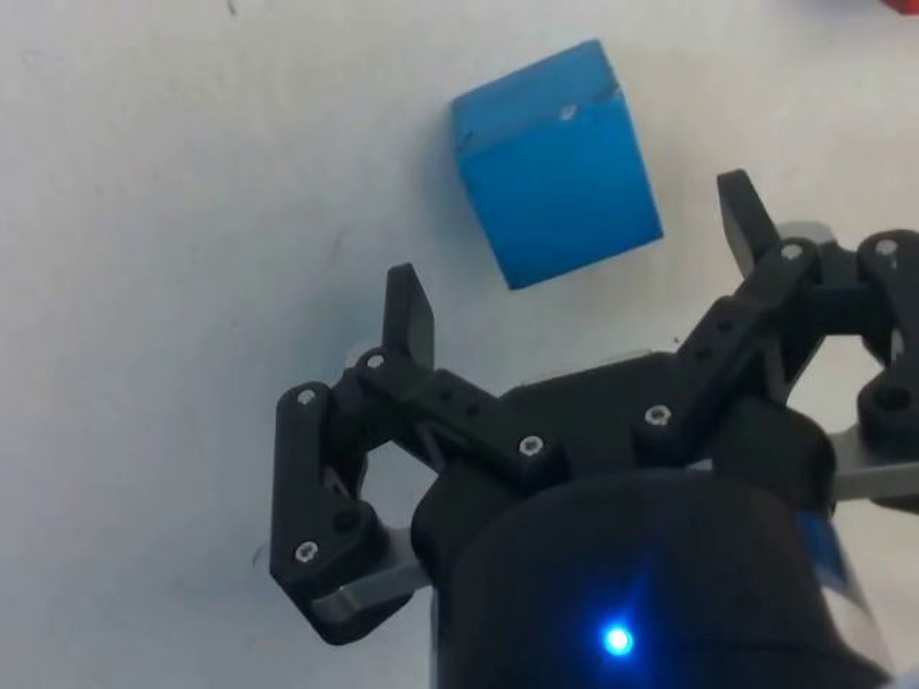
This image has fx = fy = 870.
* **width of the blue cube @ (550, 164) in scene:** 1.9 inches
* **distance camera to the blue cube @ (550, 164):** 9.6 inches
